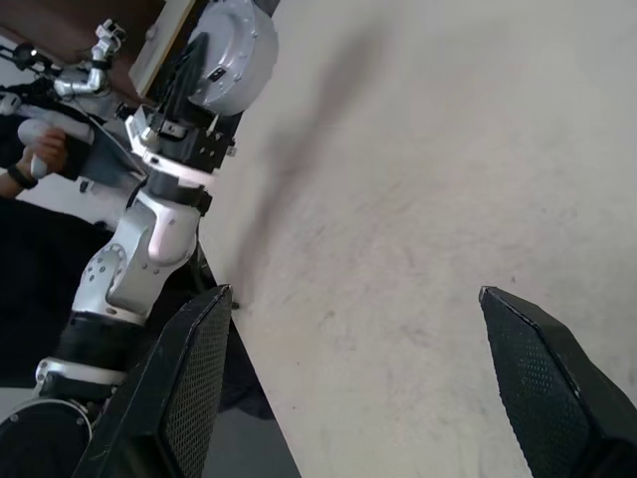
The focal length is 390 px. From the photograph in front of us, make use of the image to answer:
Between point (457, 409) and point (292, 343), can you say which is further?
point (292, 343)

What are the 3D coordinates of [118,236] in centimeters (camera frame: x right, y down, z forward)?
(-15.4, -0.1, 30.7)

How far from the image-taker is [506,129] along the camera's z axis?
21.2 centimetres

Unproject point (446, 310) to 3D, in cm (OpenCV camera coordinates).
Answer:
(7.0, 3.8, 20.6)

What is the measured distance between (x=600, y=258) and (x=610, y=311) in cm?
2.2

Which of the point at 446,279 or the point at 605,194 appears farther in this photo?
the point at 446,279

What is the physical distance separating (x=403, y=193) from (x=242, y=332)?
7.30 inches

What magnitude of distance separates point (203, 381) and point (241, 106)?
0.23 m

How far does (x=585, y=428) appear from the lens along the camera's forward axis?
0.06 metres

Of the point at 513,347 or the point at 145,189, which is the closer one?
the point at 513,347

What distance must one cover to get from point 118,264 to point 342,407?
0.20 meters

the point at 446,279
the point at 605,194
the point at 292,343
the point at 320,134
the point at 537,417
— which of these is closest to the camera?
the point at 537,417

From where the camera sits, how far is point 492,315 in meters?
0.10

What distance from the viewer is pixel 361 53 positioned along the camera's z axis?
1.194 ft

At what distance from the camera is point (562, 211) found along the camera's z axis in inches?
6.97

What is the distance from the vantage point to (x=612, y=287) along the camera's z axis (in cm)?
15.6

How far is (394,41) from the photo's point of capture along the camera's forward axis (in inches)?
13.05

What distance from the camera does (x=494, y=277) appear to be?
19.2 cm

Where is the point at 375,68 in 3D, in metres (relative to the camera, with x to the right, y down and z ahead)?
(0.053, -0.146, 0.335)

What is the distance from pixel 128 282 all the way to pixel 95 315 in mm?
35

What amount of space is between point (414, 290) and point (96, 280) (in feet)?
0.79

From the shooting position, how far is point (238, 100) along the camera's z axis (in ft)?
0.88

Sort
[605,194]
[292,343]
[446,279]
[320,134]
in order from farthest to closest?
[320,134], [292,343], [446,279], [605,194]
